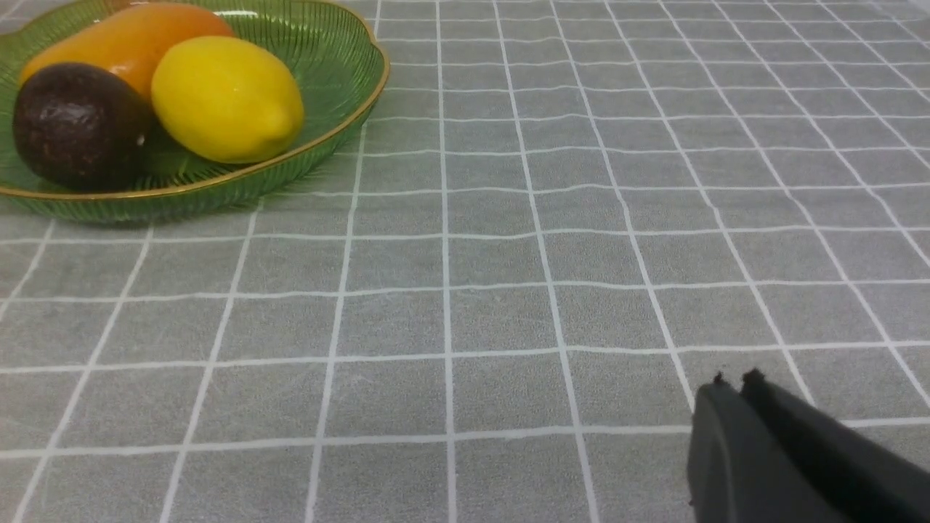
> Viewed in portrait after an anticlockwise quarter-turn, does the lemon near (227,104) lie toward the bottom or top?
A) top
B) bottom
B
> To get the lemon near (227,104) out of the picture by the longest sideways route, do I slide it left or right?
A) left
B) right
B
